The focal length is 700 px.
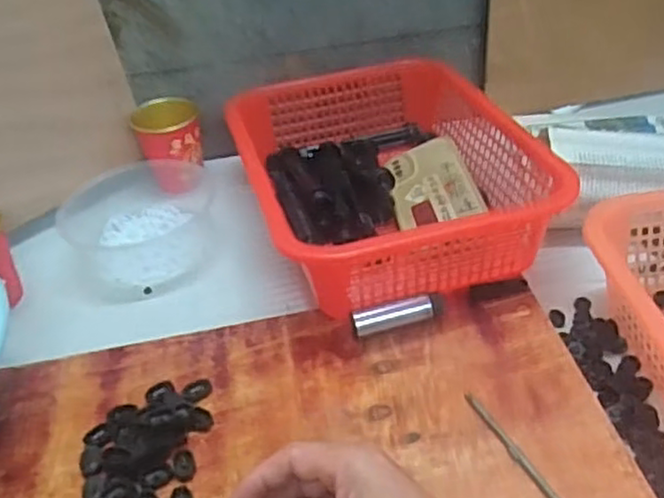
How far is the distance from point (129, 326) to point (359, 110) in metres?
0.352

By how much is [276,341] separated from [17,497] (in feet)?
0.676

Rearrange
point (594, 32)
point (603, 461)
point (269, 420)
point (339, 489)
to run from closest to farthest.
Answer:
point (339, 489), point (603, 461), point (269, 420), point (594, 32)

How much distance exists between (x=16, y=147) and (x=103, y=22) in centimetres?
14.6

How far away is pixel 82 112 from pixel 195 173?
12.3 cm

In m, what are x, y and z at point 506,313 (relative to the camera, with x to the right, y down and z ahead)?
(0.142, 0.052, 0.561)

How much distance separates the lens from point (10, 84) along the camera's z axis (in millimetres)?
648

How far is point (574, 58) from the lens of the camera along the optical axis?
803mm

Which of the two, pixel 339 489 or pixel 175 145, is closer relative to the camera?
pixel 339 489

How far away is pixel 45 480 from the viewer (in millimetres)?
480

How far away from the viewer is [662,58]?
2.712 ft

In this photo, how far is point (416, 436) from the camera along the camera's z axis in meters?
0.481

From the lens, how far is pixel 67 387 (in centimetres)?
54.6

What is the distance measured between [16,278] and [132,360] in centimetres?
15.9

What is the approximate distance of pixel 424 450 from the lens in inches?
18.54

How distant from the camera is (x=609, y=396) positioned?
494 mm

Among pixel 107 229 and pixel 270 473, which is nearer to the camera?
pixel 270 473

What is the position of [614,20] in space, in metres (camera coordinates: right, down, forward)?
(0.326, -0.263, 0.785)

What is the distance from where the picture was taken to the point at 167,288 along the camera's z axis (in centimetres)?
65.1

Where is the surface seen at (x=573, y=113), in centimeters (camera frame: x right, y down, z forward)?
(28.8, -16.1, 81.6)

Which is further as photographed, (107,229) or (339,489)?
(107,229)

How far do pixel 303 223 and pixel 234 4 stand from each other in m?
0.251

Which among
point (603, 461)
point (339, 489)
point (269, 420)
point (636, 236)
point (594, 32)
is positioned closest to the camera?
point (339, 489)
